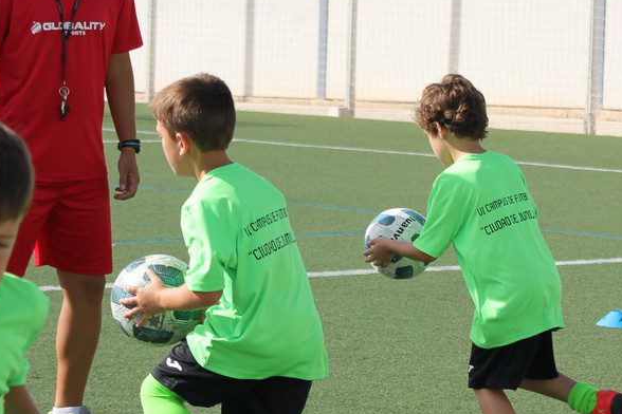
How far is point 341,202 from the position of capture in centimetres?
1378

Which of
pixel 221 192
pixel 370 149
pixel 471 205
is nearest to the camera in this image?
pixel 221 192

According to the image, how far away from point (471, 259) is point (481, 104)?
545 millimetres

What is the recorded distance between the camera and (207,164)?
451cm

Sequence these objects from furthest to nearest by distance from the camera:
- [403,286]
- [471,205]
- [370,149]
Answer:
1. [370,149]
2. [403,286]
3. [471,205]

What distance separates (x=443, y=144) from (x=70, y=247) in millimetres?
1342

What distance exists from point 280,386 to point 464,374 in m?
2.72

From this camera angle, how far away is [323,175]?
52.8 ft

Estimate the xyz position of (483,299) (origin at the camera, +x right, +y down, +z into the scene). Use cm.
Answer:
(56, 30, 540)

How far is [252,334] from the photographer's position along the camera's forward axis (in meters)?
4.34

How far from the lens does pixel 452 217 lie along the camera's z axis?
539 cm

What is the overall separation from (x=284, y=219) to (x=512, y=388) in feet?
4.30

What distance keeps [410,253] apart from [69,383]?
4.16ft

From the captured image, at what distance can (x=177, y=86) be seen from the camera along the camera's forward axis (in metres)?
4.50

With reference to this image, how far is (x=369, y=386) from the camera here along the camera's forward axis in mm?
6715

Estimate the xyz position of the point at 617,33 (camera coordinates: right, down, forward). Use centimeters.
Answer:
(490, -278, 2677)

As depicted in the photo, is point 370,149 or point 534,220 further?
point 370,149

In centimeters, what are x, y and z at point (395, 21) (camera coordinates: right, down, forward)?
(148, -326, 2936)

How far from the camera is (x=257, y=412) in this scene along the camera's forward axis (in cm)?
438

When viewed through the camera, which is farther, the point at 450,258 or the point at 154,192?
the point at 154,192

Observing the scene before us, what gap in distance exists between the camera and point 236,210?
432cm

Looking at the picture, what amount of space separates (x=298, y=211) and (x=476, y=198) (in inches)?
301

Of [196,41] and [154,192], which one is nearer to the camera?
[154,192]
